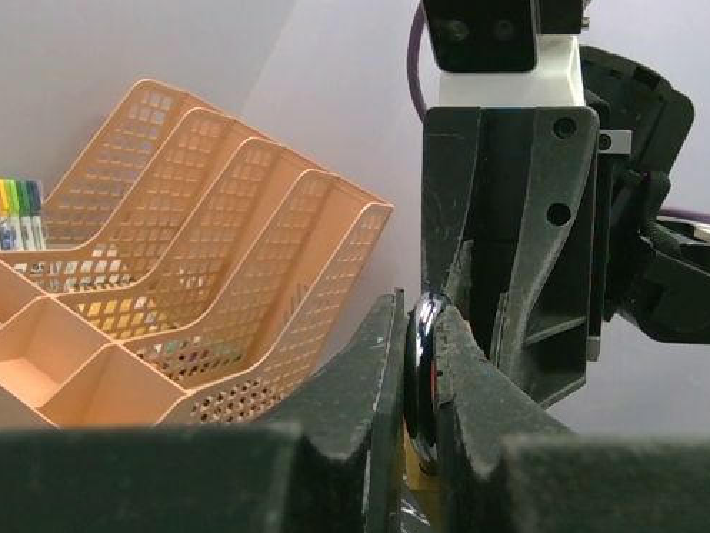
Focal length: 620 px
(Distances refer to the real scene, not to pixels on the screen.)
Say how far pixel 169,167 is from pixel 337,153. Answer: Roughly 0.234 m in a straight line.
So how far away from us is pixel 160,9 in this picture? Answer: Around 0.735 m.
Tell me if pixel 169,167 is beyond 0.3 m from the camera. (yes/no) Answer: yes
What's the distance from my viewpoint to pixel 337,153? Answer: Somewhere near 0.871 m.
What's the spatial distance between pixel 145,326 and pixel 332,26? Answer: It comes to 0.478 m.
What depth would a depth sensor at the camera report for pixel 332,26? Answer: Around 0.873 m.
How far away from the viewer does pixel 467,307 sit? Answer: Roughly 0.214 m.
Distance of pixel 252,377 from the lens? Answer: Pixel 252,377 sits about 0.624 m away.
